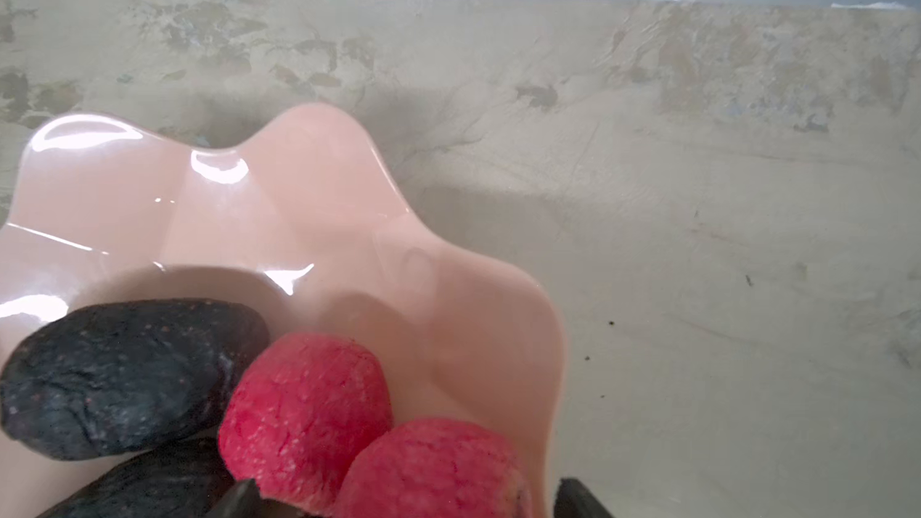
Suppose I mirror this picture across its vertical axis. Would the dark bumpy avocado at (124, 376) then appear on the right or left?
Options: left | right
right
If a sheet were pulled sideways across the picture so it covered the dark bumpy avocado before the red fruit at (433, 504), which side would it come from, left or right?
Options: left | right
left
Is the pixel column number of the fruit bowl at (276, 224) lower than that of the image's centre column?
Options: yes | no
yes
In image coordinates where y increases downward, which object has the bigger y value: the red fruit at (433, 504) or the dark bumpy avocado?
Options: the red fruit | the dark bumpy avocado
the red fruit
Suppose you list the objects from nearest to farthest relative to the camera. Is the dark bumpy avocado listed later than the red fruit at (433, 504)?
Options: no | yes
yes
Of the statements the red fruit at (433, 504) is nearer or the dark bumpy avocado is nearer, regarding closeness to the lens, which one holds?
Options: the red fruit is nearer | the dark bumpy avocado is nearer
the red fruit is nearer
